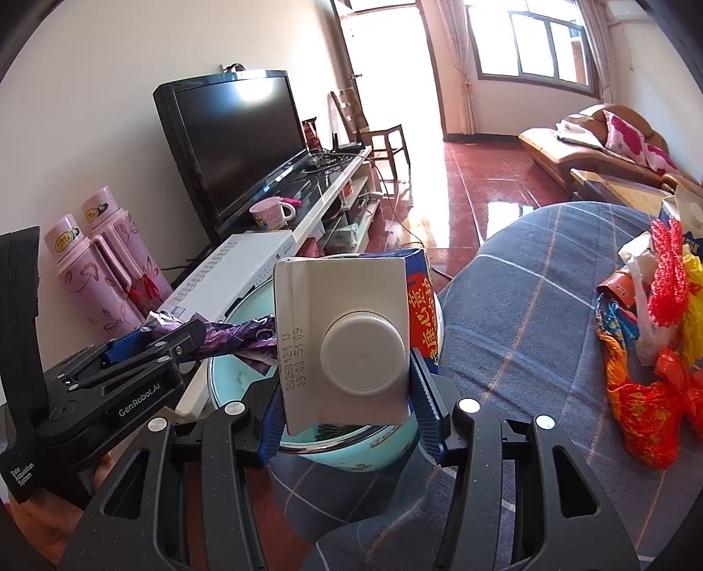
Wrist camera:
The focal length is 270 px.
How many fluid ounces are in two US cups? 16 fluid ounces
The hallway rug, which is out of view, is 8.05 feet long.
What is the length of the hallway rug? 8.05 feet
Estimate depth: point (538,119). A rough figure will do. 2257mm
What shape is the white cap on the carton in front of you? Round, like a disc
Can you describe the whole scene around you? You are in a bright living room with a reddish tiled floor, a television on a long stand and a brown sofa near the window. A carton with a white cap is right in front of you, above a pale turquoise bin. To the right is a table with a blue checked cloth and a pile of colorful wrappers and bags.
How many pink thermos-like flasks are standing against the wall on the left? There are two pink flasks by the wall.
